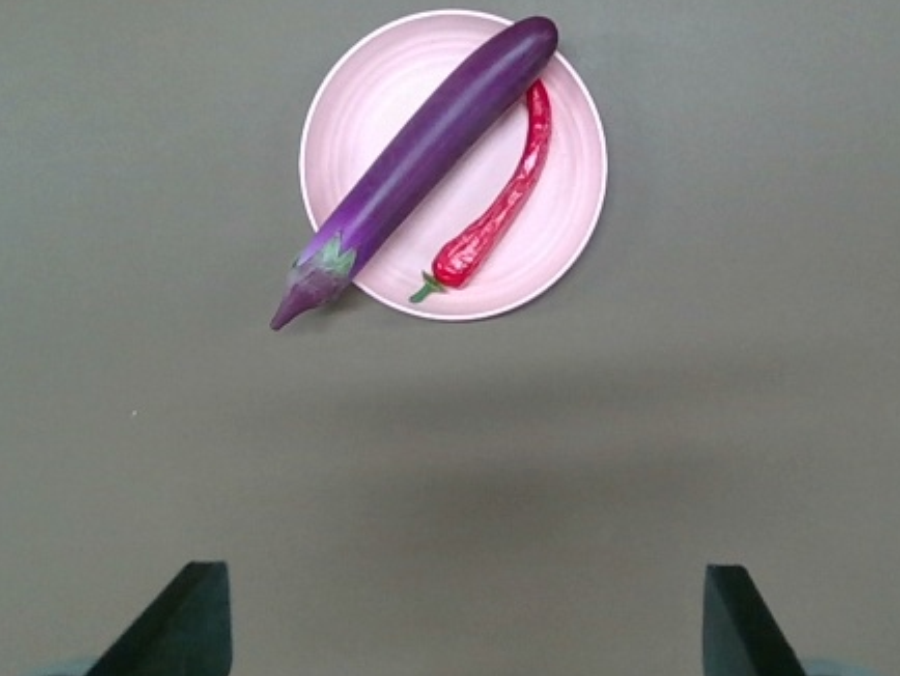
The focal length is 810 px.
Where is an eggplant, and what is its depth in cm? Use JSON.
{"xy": [424, 169], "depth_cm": 47.1}
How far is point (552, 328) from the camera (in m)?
0.545
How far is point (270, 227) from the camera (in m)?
0.543
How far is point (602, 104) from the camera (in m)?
0.530
